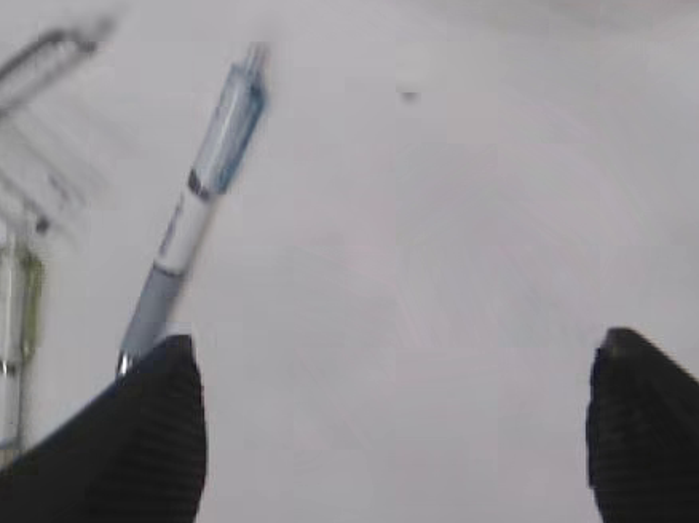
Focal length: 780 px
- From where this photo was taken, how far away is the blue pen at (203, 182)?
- about 288 mm
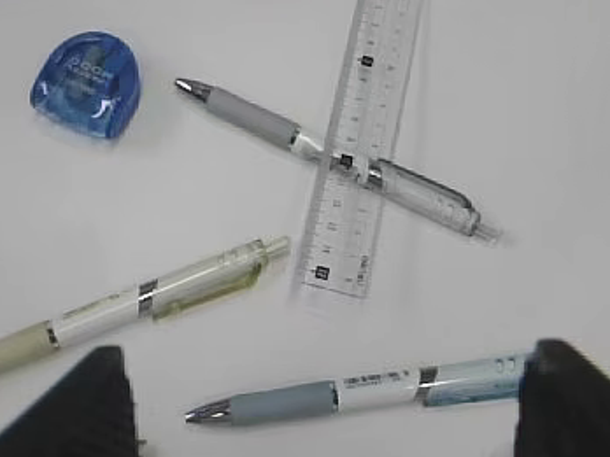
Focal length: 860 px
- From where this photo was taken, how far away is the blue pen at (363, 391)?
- about 327 mm
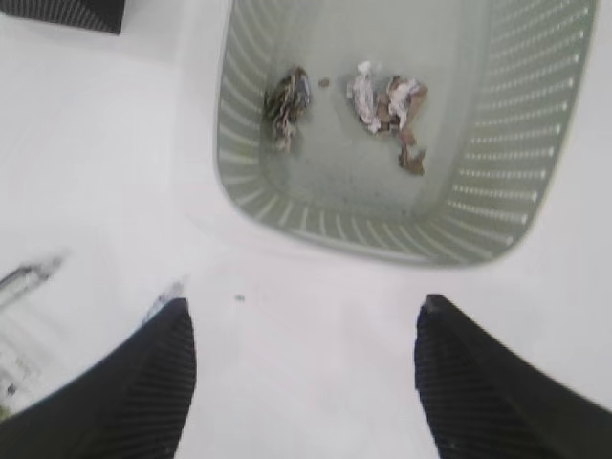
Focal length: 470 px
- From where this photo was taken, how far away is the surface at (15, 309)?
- about 293 mm
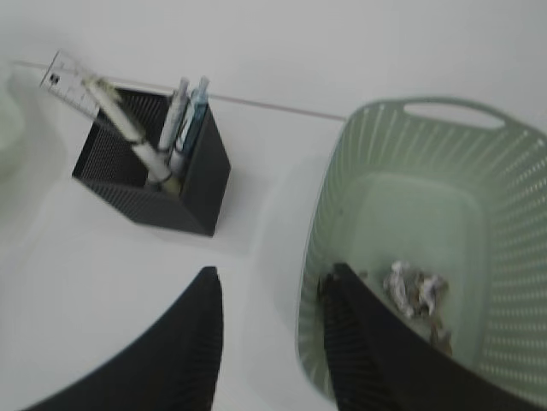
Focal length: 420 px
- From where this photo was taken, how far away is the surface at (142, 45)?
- about 431 mm
